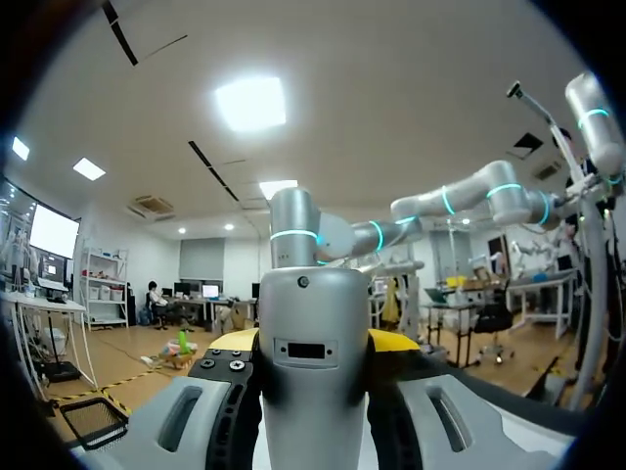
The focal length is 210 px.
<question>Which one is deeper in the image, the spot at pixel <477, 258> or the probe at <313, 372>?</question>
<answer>spot at pixel <477, 258></answer>
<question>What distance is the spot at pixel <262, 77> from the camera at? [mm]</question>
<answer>1301</answer>
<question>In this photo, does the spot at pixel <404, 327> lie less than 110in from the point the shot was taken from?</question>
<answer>Yes.</answer>
